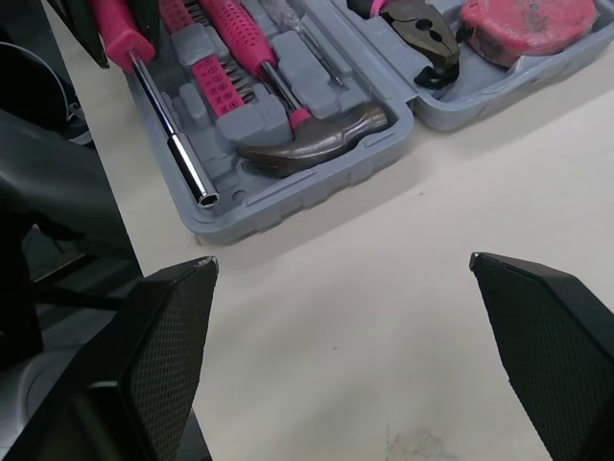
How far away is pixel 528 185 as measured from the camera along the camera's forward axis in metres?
0.18

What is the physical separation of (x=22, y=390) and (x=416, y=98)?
0.28m

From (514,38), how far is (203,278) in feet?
0.65

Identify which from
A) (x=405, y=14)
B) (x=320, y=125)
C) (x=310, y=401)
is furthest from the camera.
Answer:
(x=405, y=14)

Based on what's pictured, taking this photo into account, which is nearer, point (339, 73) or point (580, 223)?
point (580, 223)

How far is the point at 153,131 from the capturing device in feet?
0.64

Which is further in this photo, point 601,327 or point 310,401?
point 310,401

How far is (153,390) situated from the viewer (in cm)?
6.1

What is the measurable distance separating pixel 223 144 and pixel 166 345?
145 mm

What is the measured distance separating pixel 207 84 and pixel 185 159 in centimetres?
7.5

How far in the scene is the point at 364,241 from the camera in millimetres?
175

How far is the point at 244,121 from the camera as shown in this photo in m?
0.19

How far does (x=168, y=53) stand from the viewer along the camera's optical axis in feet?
0.75

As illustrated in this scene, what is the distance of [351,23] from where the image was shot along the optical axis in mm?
221

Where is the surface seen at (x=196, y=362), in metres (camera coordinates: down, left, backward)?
(0.029, 0.025, -0.082)

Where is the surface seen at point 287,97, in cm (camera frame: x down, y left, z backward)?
(-7.3, 1.3, -20.4)

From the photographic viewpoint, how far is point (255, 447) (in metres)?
0.14

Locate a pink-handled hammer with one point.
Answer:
(307, 130)
